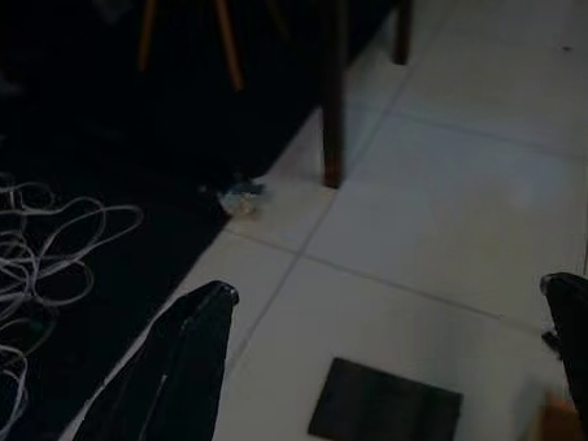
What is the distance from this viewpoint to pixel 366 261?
3.547ft

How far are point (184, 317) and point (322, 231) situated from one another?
1.055 metres

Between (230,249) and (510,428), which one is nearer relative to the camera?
(510,428)

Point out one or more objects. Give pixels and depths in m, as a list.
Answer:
- small crumpled scrap [238, 197]: 1.140 m

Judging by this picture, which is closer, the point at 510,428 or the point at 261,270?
the point at 510,428

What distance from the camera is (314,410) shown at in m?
0.883

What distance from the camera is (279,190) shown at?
4.072 ft

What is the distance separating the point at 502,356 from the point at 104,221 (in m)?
0.857

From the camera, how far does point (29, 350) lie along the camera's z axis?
3.292 ft

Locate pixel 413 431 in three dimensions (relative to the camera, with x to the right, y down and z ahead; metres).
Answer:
(0.191, 0.336, 0.845)

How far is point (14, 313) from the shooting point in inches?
41.59

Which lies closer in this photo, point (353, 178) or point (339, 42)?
point (339, 42)

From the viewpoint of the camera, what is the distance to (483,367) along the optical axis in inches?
35.52

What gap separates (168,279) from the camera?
1086mm

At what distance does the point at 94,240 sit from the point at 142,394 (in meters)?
1.158

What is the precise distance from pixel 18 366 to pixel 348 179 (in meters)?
0.750

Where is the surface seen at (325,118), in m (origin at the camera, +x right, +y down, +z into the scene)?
(0.066, -0.211, 1.106)

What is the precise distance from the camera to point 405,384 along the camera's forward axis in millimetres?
895
